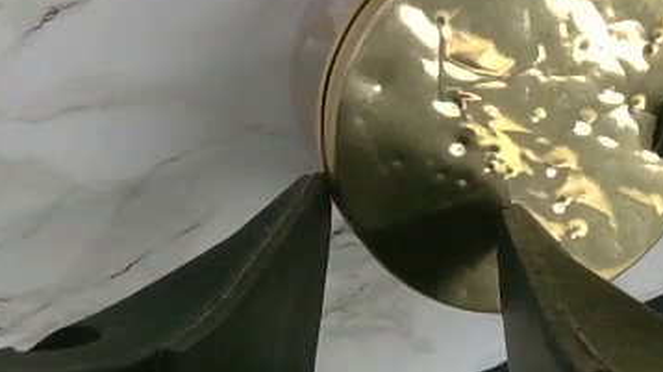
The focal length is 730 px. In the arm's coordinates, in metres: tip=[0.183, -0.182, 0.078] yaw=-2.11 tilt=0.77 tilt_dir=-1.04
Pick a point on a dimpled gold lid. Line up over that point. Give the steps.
Dimpled gold lid: at (504, 73)
Spot straight below the gripper: (410, 220)
Offset right in the picture ≈ 0.020 m
Offset up in the picture ≈ 0.029 m
Picture right, in the arm's axes = (cos(yaw), sin(yaw)) = (cos(-2.11), sin(-2.11)) = (-0.513, -0.858)
Picture up, in the arm's axes = (-sin(yaw), cos(yaw)) = (0.858, -0.513)
Move = offset right * picture right + offset up * picture up = 0.020 * (-0.513, -0.858) + 0.029 * (0.858, -0.513) = (0.015, -0.032) m
New position = tip + move = (0.183, -0.182) + (0.015, -0.032) = (0.198, -0.214) m
Length of the move = sqrt(0.015^2 + (-0.032)^2) = 0.035 m
Lined up already (within 0.02 m)? 0.035 >= 0.02, so no
